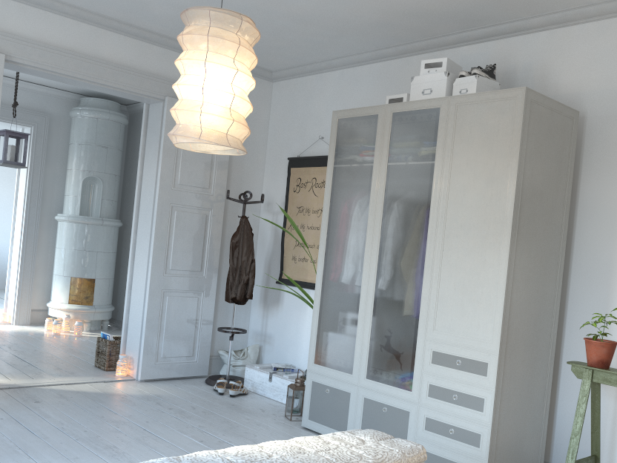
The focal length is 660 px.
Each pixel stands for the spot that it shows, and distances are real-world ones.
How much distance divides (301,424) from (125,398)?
1.33 m

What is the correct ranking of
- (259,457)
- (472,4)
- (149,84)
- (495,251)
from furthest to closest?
(149,84), (472,4), (495,251), (259,457)

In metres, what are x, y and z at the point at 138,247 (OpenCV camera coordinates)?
(-1.44, 0.14, 5.56)

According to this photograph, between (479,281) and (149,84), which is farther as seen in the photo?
(149,84)

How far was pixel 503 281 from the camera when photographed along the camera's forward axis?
345cm

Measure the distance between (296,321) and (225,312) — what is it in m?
0.71

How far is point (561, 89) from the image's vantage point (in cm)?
411

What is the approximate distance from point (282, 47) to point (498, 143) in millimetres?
2397

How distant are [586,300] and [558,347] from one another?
0.33 metres

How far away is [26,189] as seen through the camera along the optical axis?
25.1 feet

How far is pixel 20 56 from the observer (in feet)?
15.2

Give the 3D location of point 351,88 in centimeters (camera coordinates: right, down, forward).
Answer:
(35, -117, 547)

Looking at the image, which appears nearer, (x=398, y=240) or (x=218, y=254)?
(x=218, y=254)

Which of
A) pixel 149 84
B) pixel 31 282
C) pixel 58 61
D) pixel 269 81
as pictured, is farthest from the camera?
pixel 31 282

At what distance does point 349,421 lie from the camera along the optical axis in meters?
4.14

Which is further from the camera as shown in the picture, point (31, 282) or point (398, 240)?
point (31, 282)

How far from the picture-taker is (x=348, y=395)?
417 cm

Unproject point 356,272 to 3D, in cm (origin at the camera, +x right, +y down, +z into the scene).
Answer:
(48, 42, 666)

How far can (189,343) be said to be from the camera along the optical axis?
18.5 feet

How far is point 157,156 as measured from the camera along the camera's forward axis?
545 cm

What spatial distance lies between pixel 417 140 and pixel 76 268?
411cm

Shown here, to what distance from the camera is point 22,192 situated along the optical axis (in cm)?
771

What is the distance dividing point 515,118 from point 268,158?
307 cm
